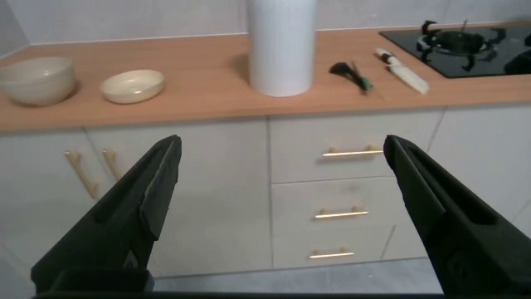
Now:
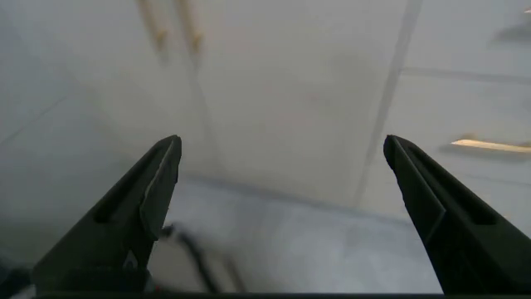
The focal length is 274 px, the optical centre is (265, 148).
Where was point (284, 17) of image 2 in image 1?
[191, 166]
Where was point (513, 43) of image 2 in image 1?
[324, 165]
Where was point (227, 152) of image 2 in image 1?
[160, 252]
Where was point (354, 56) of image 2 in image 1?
[242, 181]
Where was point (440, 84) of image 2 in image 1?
[296, 187]
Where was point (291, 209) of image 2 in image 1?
[223, 281]
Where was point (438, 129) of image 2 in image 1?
[305, 210]
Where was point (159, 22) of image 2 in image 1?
[90, 177]
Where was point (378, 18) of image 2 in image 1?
[251, 161]
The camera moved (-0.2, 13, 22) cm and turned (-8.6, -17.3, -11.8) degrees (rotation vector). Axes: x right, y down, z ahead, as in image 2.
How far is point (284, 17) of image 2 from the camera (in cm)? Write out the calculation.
In image 1: (191, 166)
Lens distortion: small
Corrected for the turn = (191, 166) rotated by (8.6, 17.3, 11.8) degrees = (277, 118)
Disparity in y = 118 - 17 = 101 px
Pixels from centre = 118 - 148 = -30 px
Depth = (focal length × move down - pixels from centre × move ahead) / disparity = (274 × 13 - (-30) × 22) / 101 = (3562 - (-660)) / 101 = 4222 / 101 = 41.8 cm
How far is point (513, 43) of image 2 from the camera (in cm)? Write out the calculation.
In image 1: (324, 165)
Lens distortion: small
Corrected for the turn = (324, 165) rotated by (8.6, 17.3, 11.8) degrees = (418, 146)
Disparity in y = 146 - 43 = 103 px
Pixels from centre = 146 - 148 = -2 px
Depth = (focal length × move down - pixels from centre × move ahead) / disparity = (274 × 13 - (-2) × 22) / 103 = (3562 - (-44)) / 103 = 3606 / 103 = 35.0 cm
